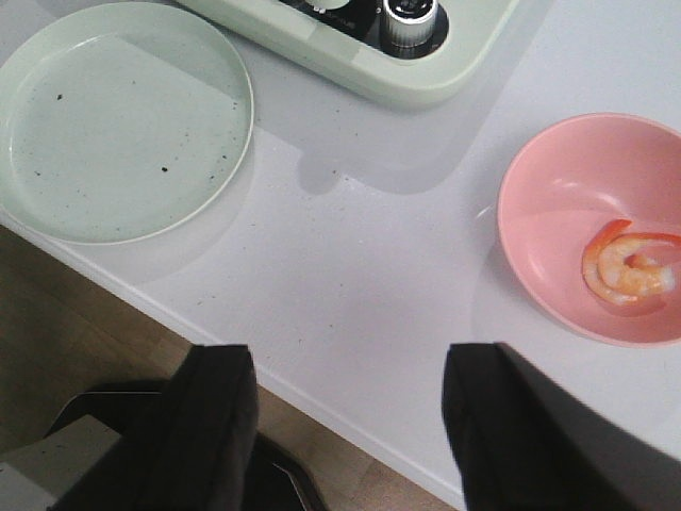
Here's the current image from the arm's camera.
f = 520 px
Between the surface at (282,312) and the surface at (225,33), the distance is 8.5 inches.
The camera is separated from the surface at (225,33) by 15.5 inches.
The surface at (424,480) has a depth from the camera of 11.9 inches.
